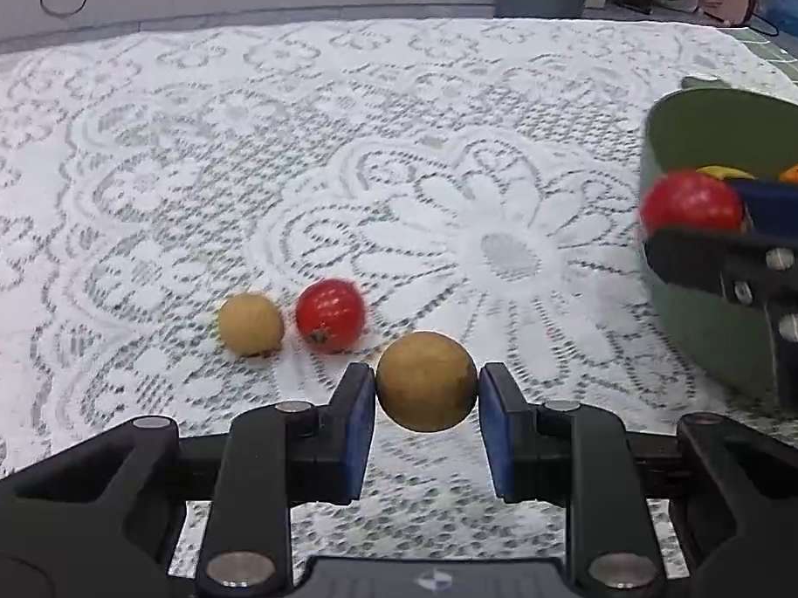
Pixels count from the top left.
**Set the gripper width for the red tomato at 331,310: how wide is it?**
1.1 in

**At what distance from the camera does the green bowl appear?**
13.4 in

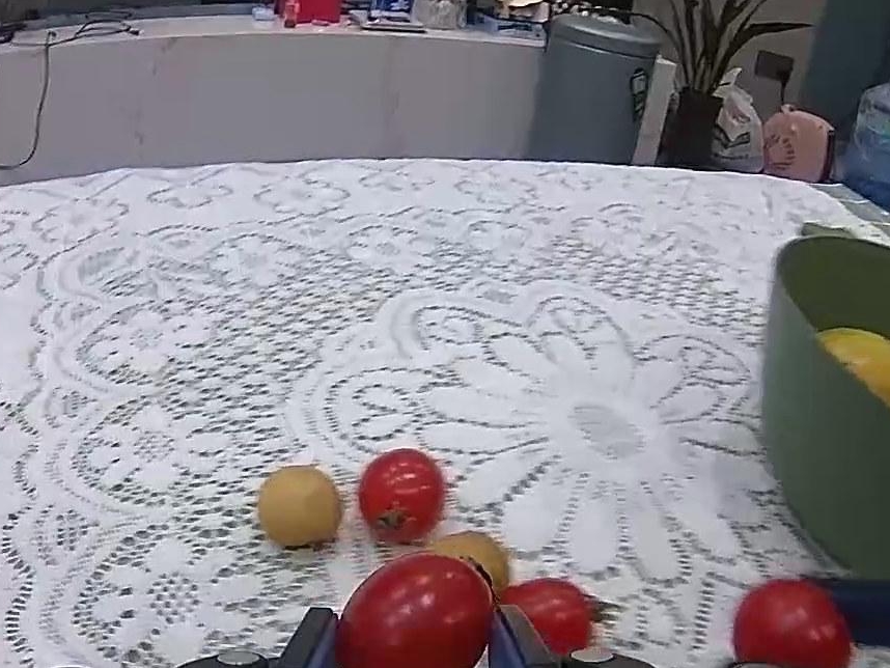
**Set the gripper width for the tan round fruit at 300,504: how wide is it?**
1.0 in

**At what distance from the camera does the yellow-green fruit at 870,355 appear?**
11.1 in

